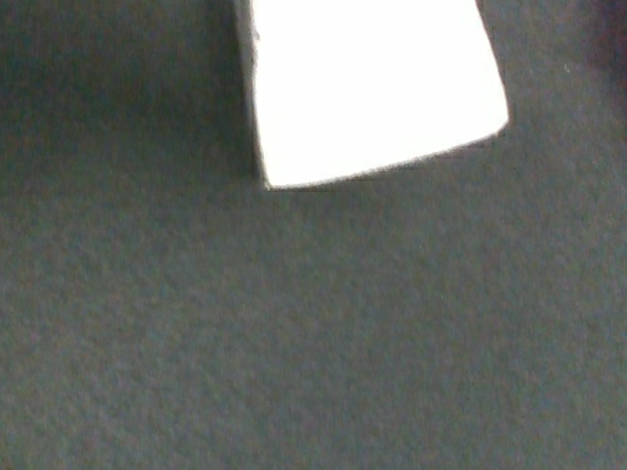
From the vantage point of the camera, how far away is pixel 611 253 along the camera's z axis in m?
0.216

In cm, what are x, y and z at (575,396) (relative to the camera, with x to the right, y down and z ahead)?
(6.6, 4.1, 21.6)

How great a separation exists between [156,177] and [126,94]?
0.023 m

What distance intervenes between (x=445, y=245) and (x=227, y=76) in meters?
0.071

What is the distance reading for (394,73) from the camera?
19.3cm

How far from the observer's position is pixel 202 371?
0.215 m

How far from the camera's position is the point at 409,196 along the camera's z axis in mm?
215

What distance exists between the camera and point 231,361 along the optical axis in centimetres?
21.5

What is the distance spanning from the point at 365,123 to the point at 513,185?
1.82 inches

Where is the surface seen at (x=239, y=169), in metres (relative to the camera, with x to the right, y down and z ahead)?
(-0.019, -0.017, 0.215)

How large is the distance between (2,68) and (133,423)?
3.83 inches

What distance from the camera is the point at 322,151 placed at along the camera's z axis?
0.639ft

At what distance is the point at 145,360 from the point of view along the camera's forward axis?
215 millimetres

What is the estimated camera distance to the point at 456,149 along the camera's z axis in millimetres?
215

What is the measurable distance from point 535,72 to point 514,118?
1.3 centimetres

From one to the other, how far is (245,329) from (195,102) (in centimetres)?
6.0

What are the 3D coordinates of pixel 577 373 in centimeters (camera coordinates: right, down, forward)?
(6.7, 3.5, 21.6)

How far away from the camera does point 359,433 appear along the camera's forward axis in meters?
0.216
